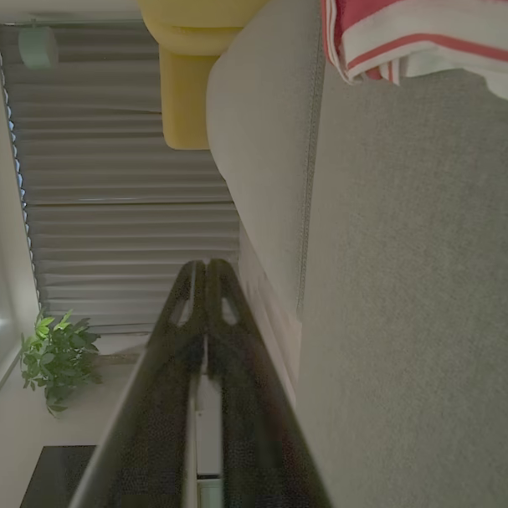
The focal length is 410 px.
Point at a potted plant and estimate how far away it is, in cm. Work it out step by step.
Location: (58, 356)
Opposite edges: (25, 383), (92, 332)
Size in pixels = √((92 − 25)² + (383 − 332)²) = 84 px
Actual size ≈ 72.8 cm
Distance = focal length × actual size ÷ size in pixels = 410 × 72.8 ÷ 84 = 355.3 cm
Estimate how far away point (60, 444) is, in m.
3.03
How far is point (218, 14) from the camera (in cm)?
115.8
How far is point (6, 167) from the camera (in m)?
3.63
